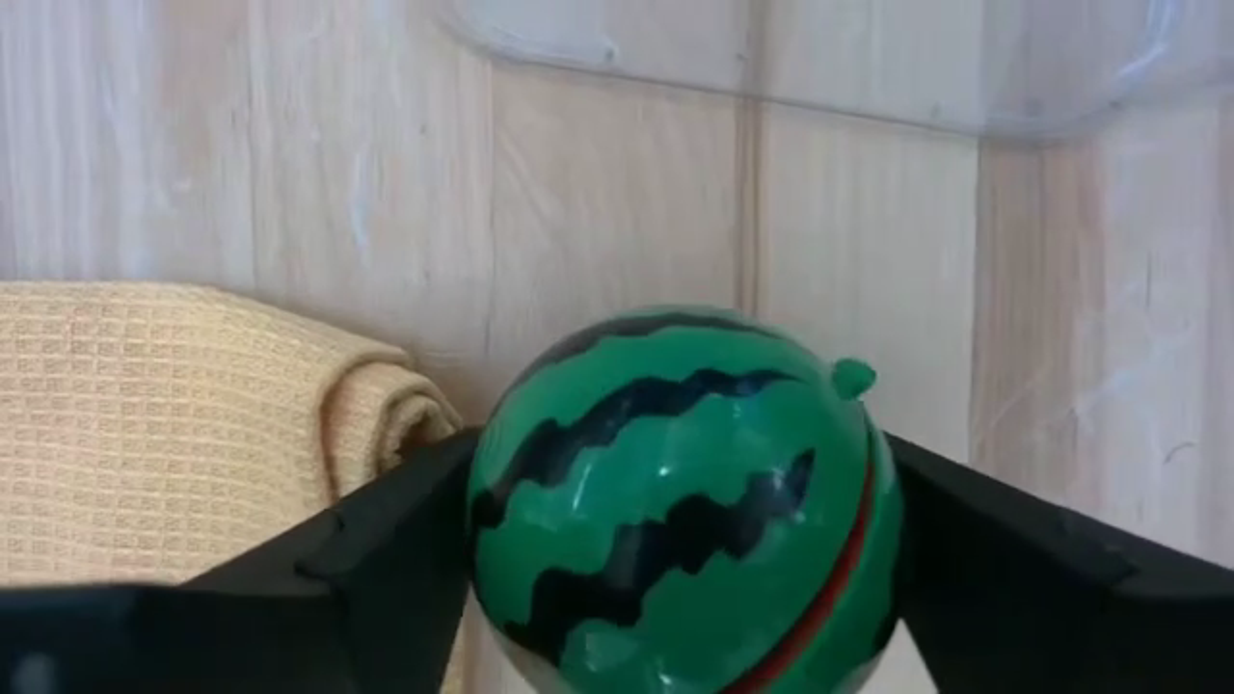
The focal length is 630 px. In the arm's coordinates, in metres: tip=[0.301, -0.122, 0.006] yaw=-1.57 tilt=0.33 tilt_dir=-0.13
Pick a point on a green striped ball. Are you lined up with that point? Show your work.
Green striped ball: pixel (679, 490)
Going straight down, the gripper lands at: (679, 461)
Error right in the picture: about -0.006 m
Error up in the picture: about 0.005 m (measured in the arm's xy plane; from this camera angle, the point appears below the landing spot)
Picture right, in the arm's axes = (cos(yaw), sin(yaw)) = (cos(-1.57), sin(-1.57)) = (0.001, -1.000)
Picture up, in the arm's axes = (-sin(yaw), cos(yaw)) = (1.000, 0.001)
Move = error right * picture right + error up * picture up = -0.006 * (0.001, -1.000) + 0.005 * (1.000, 0.001) = (0.005, 0.006) m
Goal = tip + move = (0.301, -0.122) + (0.005, 0.006) = (0.306, -0.116) m
Distance to move = sqrt(0.005^2 + 0.006^2) = 0.008 m
Lined up (within 0.02 m)? 0.008 < 0.02, so yes
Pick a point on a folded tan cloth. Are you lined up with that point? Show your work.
Folded tan cloth: pixel (176, 425)
Going straight down, the gripper lands at: (679, 461)
Error right in the picture: about -0.087 m
Error up in the picture: about 0.008 m
Picture right, in the arm's axes = (cos(yaw), sin(yaw)) = (cos(-1.57), sin(-1.57)) = (0.001, -1.000)
Picture up, in the arm's axes = (-sin(yaw), cos(yaw)) = (1.000, 0.001)
Move = error right * picture right + error up * picture up = -0.087 * (0.001, -1.000) + 0.008 * (1.000, 0.001) = (0.008, 0.087) m
Goal = tip + move = (0.301, -0.122) + (0.008, 0.087) = (0.309, -0.035) m
Distance to move = sqrt(0.008^2 + 0.087^2) = 0.087 m
Lined up (within 0.02 m)? 0.087 >= 0.02, so no
